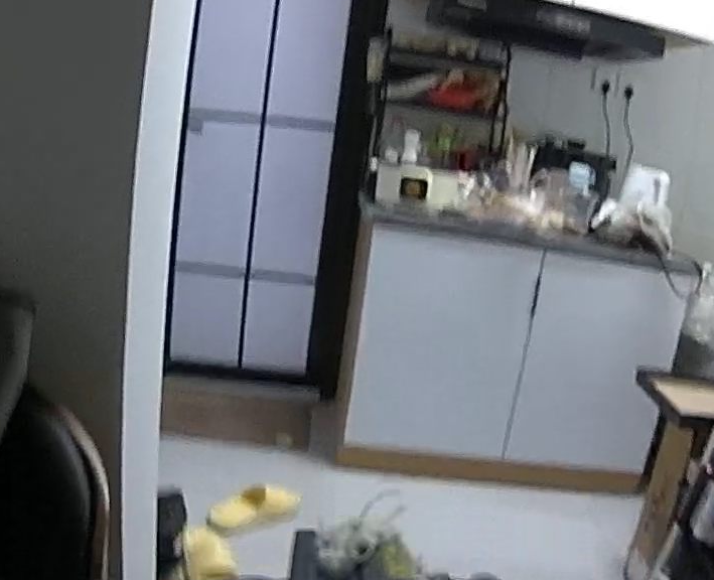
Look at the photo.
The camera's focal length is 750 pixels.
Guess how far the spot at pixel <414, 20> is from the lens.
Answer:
232.8cm
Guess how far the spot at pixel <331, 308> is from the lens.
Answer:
258.6cm
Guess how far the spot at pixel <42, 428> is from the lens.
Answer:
70.2cm
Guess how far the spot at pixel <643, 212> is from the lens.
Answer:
205.7cm
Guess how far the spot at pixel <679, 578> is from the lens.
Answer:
137.0cm
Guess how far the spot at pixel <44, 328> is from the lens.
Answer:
77.0cm
